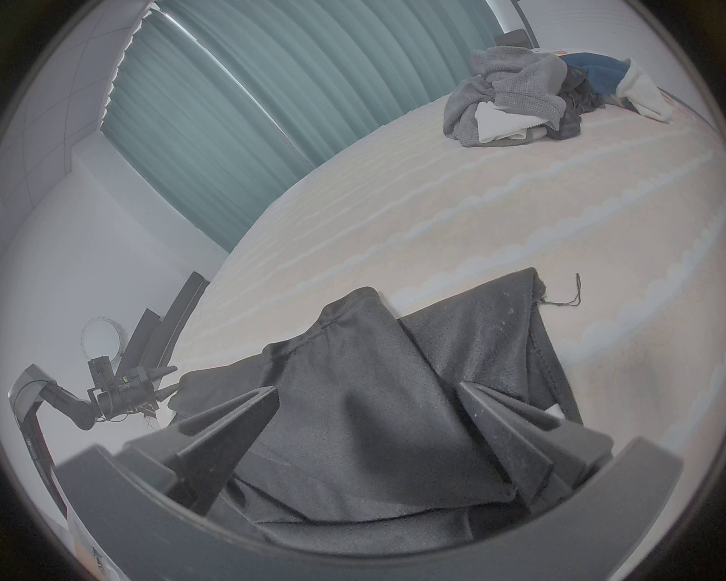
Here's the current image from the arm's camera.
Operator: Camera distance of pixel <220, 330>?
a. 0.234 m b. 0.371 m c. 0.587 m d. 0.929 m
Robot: b.
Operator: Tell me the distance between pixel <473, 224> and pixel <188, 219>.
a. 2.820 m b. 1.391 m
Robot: a.
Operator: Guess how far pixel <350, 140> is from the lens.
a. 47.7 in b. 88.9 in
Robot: a.
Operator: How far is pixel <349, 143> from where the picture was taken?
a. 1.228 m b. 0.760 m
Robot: a.
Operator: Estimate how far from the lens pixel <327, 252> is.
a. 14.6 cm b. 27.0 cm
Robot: b.
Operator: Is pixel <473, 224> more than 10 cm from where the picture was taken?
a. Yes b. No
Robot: a.
